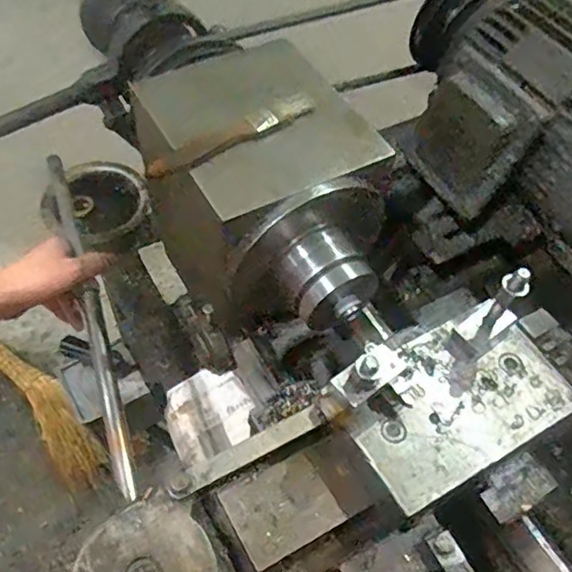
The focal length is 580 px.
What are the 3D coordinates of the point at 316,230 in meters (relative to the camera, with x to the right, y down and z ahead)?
(0.024, -0.044, 0.472)

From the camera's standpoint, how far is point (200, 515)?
1.459 ft

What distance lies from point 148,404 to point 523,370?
1.786 feet

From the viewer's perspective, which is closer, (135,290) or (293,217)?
(293,217)

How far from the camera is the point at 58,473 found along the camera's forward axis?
1290 millimetres

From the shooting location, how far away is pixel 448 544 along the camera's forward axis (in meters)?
0.43

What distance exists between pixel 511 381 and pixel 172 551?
0.967 feet

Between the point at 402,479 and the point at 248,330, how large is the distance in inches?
8.03

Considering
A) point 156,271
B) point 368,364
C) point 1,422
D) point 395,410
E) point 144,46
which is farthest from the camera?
point 1,422

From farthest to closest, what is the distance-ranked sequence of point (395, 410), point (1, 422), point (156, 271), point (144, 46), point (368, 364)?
point (1, 422)
point (156, 271)
point (144, 46)
point (395, 410)
point (368, 364)

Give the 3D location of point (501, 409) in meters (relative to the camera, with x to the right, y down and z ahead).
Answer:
(0.169, 0.098, 0.458)

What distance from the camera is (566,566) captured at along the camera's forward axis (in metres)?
0.47

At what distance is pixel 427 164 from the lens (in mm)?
667

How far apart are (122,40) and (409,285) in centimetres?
45.2

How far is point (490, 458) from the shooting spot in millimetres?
433

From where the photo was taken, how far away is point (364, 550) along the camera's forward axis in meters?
0.44

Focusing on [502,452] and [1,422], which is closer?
[502,452]

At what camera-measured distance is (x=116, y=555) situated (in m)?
0.40

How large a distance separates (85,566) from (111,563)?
0.02m

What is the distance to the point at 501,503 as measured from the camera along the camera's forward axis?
1.550 feet

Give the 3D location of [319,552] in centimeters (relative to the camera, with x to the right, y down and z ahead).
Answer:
(2.5, 20.4, 43.2)

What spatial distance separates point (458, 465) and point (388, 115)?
1.852 feet
